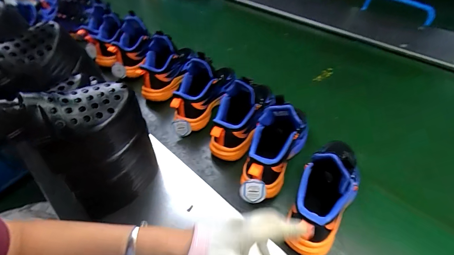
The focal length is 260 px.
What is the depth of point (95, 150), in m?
0.391
